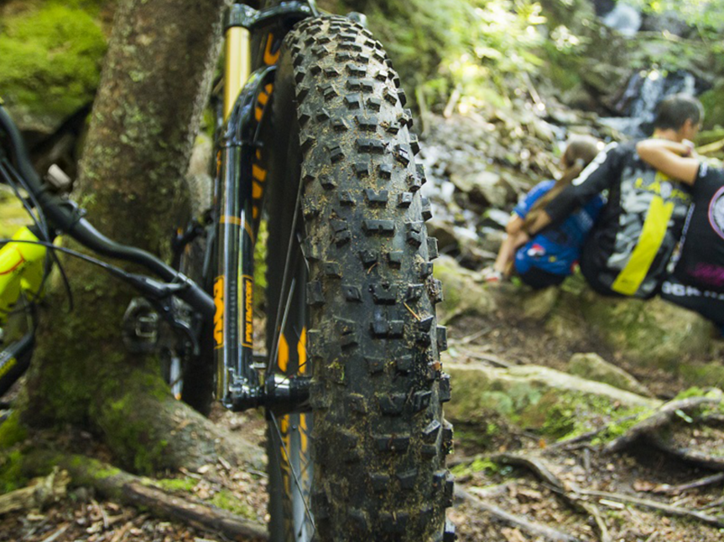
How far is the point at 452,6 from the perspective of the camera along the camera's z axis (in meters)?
7.48

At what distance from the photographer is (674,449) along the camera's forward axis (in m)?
2.64

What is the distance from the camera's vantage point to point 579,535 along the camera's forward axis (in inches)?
87.8

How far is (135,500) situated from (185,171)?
1263 mm

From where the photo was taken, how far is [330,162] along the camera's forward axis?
133 centimetres

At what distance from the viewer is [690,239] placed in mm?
4190

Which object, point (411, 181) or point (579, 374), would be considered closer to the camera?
point (411, 181)

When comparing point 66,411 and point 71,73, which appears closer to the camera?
point 66,411

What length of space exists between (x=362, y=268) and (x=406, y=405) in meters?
0.27

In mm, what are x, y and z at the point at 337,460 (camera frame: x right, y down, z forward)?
(-41, 349, 1223)

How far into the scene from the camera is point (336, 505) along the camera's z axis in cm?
124

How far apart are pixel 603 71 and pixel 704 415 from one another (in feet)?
53.3

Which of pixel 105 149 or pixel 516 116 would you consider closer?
pixel 105 149

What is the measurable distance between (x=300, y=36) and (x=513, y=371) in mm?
2371

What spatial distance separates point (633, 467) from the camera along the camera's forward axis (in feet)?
8.77

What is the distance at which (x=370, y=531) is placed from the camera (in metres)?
1.20

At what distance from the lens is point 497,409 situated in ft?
10.4

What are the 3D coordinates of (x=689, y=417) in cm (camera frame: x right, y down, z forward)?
(145, 65, 276)

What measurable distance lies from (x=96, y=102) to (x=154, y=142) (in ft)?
1.02

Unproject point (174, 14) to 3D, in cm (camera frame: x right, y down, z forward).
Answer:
(-71, -99, 245)

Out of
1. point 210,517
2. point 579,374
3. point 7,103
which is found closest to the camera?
point 210,517

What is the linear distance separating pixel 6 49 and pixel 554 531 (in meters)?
5.55

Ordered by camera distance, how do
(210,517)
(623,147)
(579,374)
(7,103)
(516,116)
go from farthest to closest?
(516,116) > (7,103) > (623,147) > (579,374) > (210,517)
